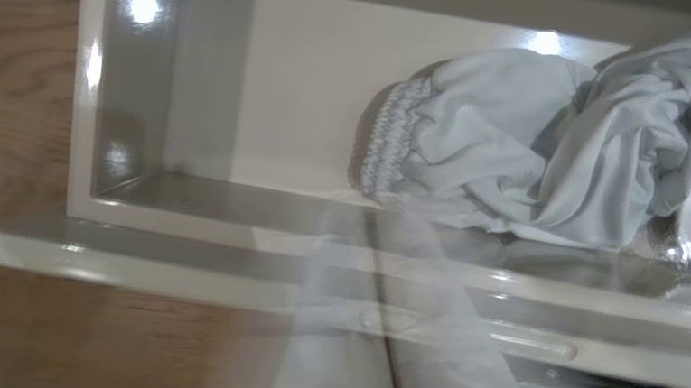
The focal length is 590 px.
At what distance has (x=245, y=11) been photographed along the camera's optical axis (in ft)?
1.661

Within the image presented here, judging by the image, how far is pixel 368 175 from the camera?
19.56 inches

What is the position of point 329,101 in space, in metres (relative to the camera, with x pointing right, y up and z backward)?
(-0.015, 0.079, -0.517)

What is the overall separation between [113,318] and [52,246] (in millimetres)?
703

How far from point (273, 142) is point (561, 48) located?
0.835 ft

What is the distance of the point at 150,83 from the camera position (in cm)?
45.1

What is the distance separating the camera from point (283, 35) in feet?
1.671

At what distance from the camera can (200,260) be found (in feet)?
1.105

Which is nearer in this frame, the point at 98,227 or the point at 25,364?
the point at 98,227

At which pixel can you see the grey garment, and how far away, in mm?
(548,145), 471 mm

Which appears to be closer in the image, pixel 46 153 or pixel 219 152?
pixel 219 152

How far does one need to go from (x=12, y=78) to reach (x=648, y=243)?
0.905 metres

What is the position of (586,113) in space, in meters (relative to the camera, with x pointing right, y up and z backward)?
(0.175, 0.058, -0.444)

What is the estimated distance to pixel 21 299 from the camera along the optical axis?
37.55 inches

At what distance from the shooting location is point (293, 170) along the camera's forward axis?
52.5cm

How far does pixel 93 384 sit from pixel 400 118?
0.798 metres

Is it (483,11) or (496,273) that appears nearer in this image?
(496,273)

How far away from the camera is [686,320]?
0.364m
